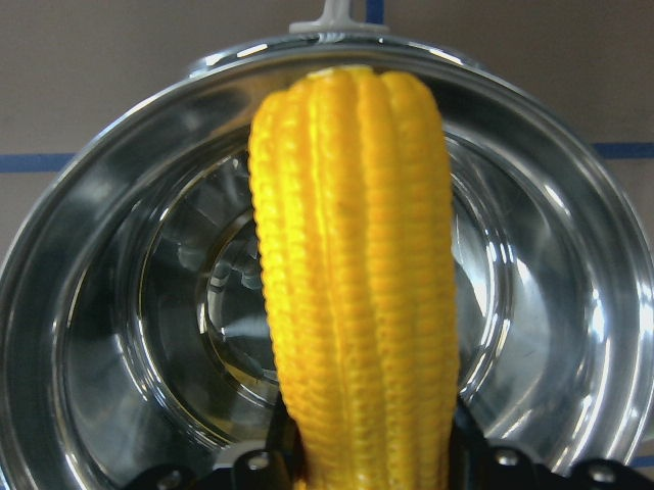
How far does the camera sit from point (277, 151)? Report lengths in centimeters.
9.8
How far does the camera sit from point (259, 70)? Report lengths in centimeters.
13.9
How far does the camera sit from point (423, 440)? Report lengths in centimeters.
11.3
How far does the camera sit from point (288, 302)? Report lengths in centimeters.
10.5
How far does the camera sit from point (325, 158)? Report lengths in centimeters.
9.4
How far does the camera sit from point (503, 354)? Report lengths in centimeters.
25.4
